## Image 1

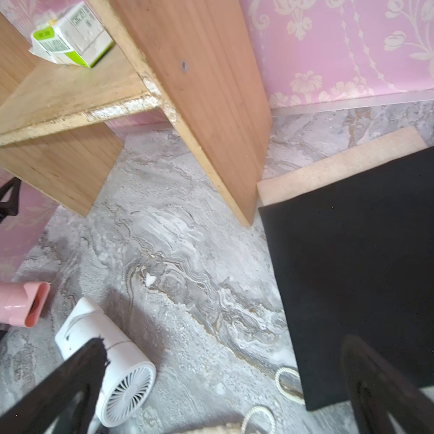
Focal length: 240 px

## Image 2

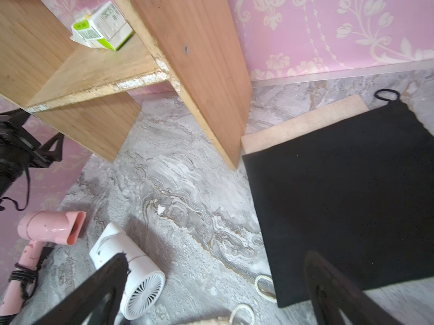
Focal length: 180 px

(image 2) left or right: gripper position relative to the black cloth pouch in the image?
Left

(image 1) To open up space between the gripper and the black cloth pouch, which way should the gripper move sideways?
Left

